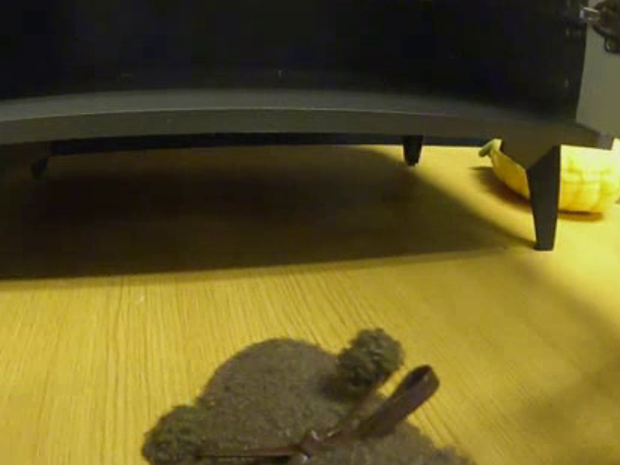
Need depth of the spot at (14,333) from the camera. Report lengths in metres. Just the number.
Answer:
0.217
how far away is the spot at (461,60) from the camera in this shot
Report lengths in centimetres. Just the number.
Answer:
48.1
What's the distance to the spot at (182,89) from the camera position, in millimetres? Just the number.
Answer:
298
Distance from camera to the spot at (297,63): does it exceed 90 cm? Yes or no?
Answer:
no
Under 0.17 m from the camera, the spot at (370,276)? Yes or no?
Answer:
no
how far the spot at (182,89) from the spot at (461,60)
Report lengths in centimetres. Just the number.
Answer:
32.9
